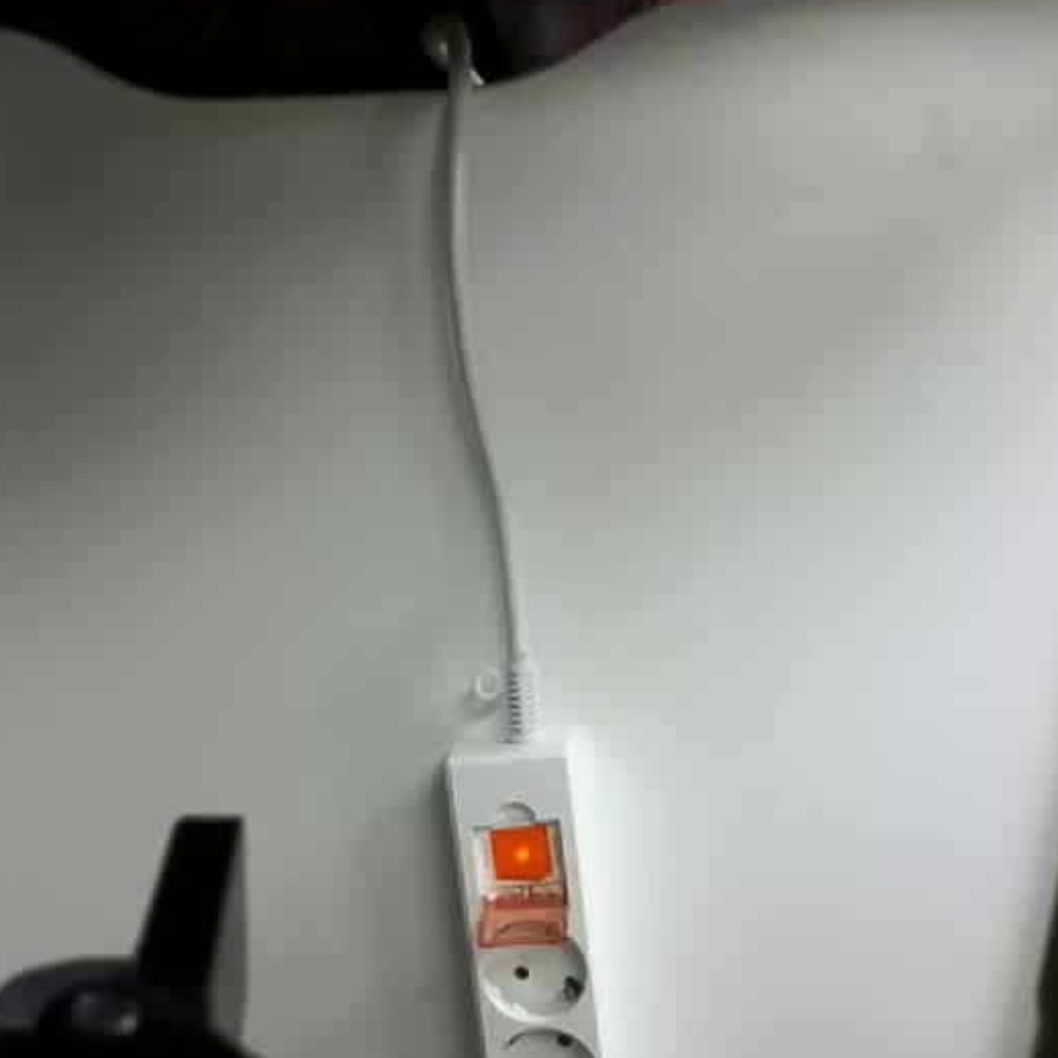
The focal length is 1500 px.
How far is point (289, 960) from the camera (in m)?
0.624
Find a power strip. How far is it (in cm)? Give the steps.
Pixel: (505, 777)
Edge pixels: (474, 986), (590, 974)
Apparent span = √((590 − 474)² + (986 − 974)²) = 117 px
Physical span ≈ 4.4 cm
Distance = focal length × physical span / apparent span = 1500 × 4.4 / 117 = 56.4 cm
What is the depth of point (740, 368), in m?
0.548
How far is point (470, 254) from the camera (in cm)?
55.6
